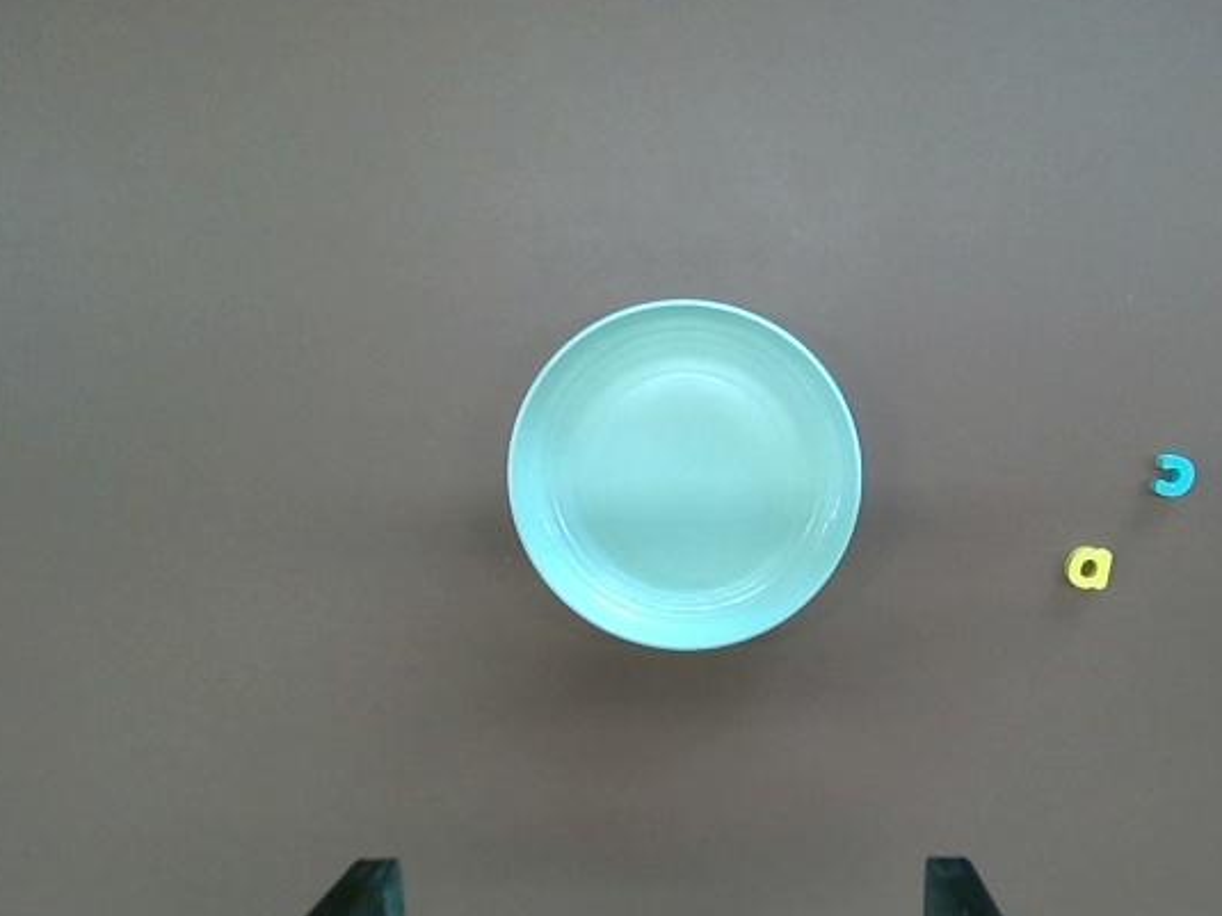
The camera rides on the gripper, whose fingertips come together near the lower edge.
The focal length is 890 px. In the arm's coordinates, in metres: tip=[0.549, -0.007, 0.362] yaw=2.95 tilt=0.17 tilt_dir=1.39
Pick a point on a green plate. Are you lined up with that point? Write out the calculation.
Green plate: at (681, 473)
Spot straight below the gripper: (702, 491)
Gap right in the picture ≈ -0.011 m
Gap up in the picture ≈ 0.011 m
Picture right, in the arm's axes = (cos(yaw), sin(yaw)) = (cos(2.95), sin(2.95)) = (-0.982, 0.190)
Picture up, in the arm's axes = (-sin(yaw), cos(yaw)) = (-0.190, -0.982)
Move = gap right × picture right + gap up × picture up = -0.011 × (-0.982, 0.190) + 0.011 × (-0.190, -0.982) = (0.009, -0.013) m
Goal = tip + move = (0.549, -0.007) + (0.009, -0.013) = (0.558, -0.020) m
Length of the move = √(0.009² + (-0.013)²) = 0.016 m
Lined up (within 0.02 m)? 0.016 < 0.02, so yes
